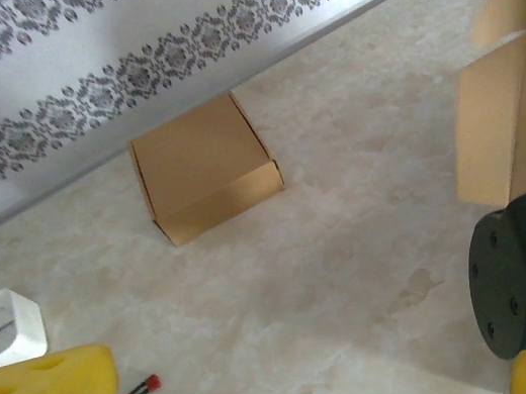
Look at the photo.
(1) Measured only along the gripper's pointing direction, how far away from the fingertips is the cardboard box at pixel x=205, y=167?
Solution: 37.8 cm.
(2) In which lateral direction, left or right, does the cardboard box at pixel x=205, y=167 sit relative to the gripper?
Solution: Left.
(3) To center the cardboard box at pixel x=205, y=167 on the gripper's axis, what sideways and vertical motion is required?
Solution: 12.6 cm to the left and 7.3 cm down.
